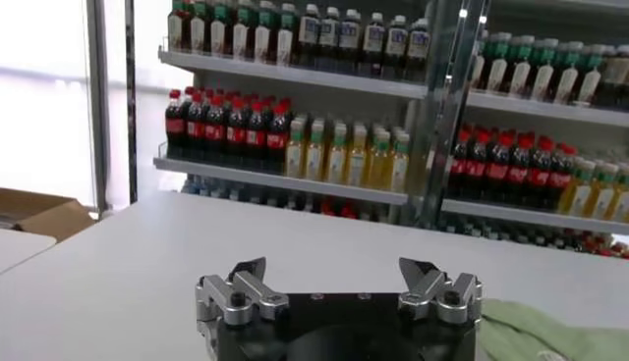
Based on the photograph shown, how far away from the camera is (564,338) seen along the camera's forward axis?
380mm

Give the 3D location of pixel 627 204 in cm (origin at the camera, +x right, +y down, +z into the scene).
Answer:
(104.8, 6.3, 107.7)

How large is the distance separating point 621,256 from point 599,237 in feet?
0.428

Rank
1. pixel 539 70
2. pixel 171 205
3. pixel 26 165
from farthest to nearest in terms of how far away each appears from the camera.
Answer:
pixel 26 165
pixel 539 70
pixel 171 205

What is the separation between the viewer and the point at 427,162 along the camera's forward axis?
3.261ft

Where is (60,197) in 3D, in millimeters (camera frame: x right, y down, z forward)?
(-1527, 72, 1928)

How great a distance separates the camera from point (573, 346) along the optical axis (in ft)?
1.182

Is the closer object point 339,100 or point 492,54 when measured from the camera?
point 492,54

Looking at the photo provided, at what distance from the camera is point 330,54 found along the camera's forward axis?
1060 mm

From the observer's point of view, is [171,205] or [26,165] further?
[26,165]

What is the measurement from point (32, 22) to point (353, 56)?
1.828 metres

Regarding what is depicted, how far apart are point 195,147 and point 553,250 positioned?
1.050 metres

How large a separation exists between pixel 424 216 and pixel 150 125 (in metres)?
1.562

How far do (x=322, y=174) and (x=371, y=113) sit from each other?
17.59 inches

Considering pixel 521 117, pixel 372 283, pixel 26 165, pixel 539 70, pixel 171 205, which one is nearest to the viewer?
pixel 372 283

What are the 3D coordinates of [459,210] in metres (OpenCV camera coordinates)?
(0.490, 0.084, 1.094)

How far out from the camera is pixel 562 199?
1110mm

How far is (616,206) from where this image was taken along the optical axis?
108.3 centimetres

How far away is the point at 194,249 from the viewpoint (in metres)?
0.464

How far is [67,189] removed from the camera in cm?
197.7

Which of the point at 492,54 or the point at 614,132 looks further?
the point at 614,132

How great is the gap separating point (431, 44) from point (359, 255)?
83.3 centimetres

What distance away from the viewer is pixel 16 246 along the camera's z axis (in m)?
0.403
